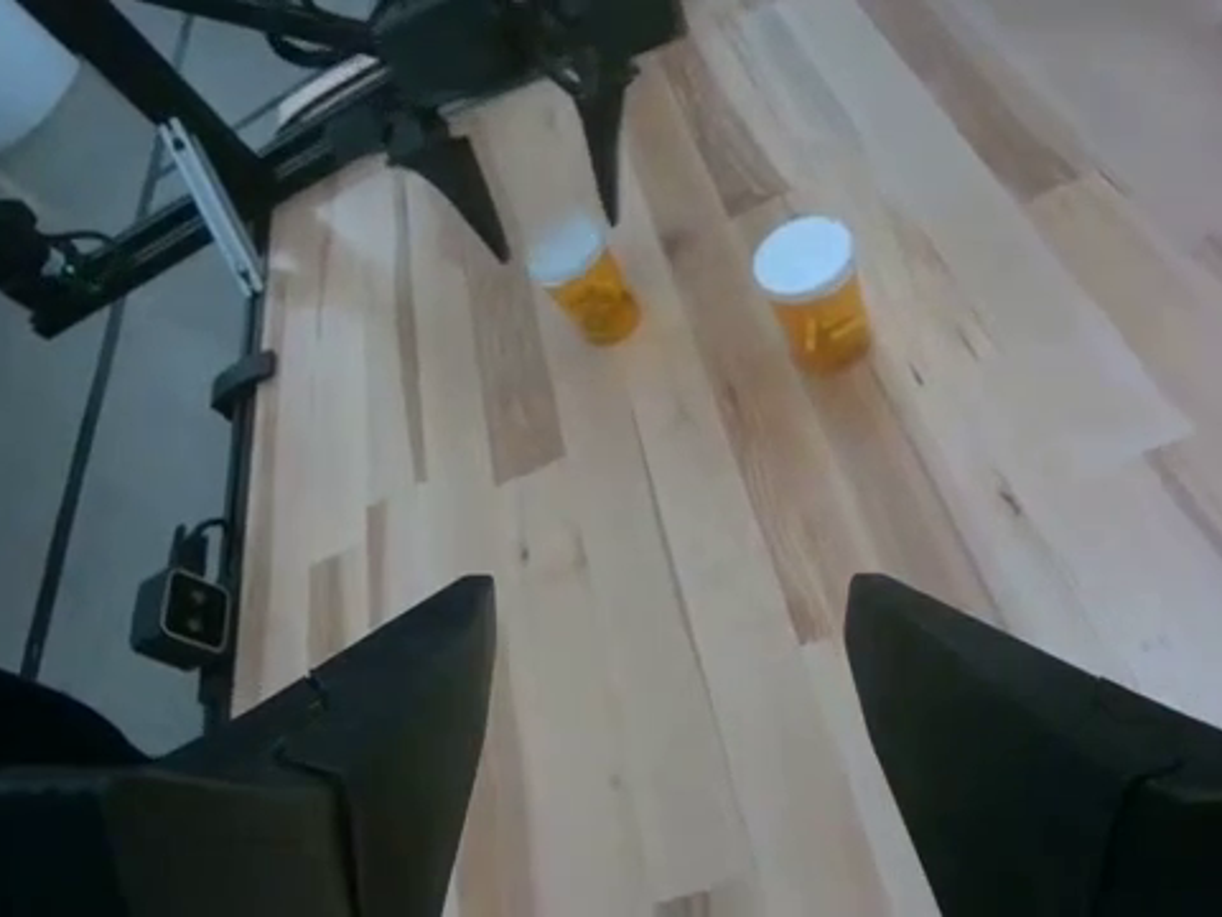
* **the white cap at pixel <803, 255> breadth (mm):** 44
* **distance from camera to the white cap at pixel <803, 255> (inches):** 15
